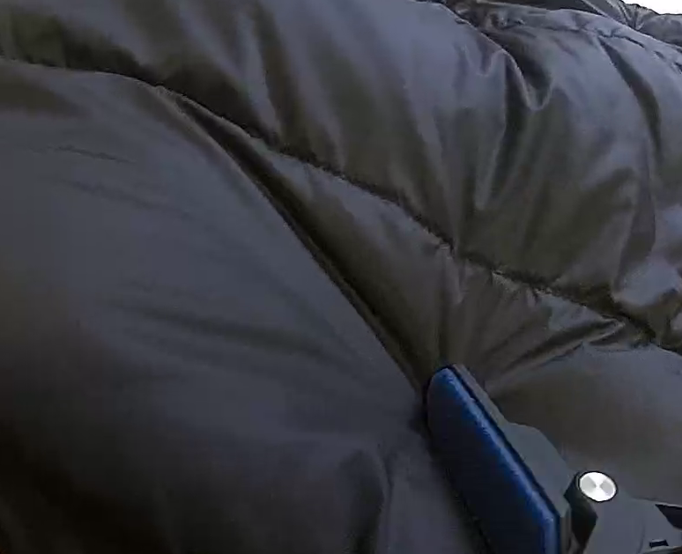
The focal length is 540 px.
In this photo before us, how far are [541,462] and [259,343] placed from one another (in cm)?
5.2

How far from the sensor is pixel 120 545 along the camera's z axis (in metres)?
0.076

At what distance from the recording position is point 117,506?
0.244ft

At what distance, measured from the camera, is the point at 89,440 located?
0.244ft

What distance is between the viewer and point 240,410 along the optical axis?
84 mm

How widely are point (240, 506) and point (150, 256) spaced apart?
0.147 ft

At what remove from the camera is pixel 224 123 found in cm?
11.4

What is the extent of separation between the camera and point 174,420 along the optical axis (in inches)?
3.08

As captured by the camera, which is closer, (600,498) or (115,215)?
(600,498)

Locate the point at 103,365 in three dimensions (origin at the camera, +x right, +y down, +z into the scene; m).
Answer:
(-0.036, 0.014, 0.077)

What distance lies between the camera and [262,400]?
8.7 cm

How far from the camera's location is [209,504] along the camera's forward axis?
0.076 metres

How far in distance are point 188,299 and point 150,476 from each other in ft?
0.099

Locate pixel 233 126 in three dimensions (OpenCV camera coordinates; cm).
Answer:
(-2.3, -3.3, 11.5)
